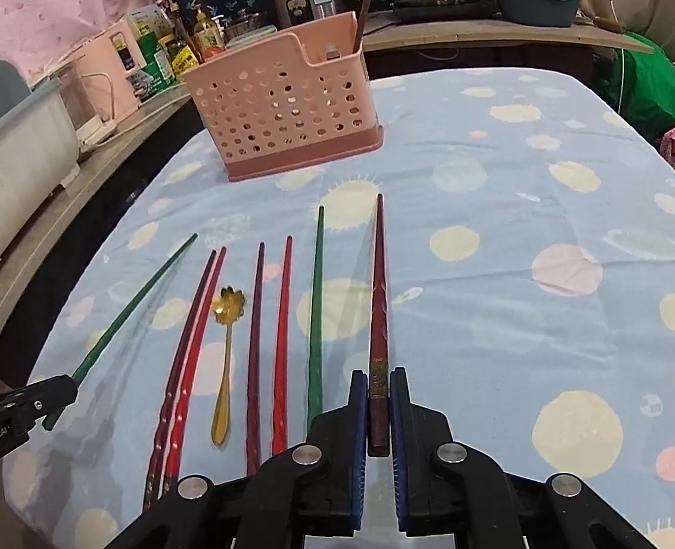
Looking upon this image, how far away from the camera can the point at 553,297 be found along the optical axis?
0.20 meters

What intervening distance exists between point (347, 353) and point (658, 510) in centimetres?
19.6

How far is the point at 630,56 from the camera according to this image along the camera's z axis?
0.63m

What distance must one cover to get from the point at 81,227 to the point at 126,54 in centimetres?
45.2

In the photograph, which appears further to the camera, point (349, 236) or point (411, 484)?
point (349, 236)

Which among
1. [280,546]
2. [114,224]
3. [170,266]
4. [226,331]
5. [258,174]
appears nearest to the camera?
[280,546]

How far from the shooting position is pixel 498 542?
47mm

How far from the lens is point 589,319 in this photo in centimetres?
17.7

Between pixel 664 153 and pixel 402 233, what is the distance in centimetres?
94.4

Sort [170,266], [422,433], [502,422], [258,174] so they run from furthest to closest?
1. [258,174]
2. [170,266]
3. [502,422]
4. [422,433]

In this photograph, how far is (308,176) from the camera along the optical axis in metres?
0.37

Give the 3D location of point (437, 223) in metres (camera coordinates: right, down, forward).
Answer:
(0.074, -0.038, 0.268)

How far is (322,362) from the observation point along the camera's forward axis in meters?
0.21

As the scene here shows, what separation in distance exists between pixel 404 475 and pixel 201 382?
0.19 meters

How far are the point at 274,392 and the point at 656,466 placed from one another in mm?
215

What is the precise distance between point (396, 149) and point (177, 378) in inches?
11.53

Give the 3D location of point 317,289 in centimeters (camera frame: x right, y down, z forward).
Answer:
(-1.4, 1.1, 25.6)

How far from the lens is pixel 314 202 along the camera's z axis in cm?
33.5

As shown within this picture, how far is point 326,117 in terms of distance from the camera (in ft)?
1.17

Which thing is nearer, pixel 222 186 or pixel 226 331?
pixel 226 331

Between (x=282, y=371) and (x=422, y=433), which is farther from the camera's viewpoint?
(x=282, y=371)

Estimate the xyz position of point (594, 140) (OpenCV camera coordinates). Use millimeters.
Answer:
(262, -145, 298)

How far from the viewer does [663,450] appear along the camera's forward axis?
11.2 centimetres
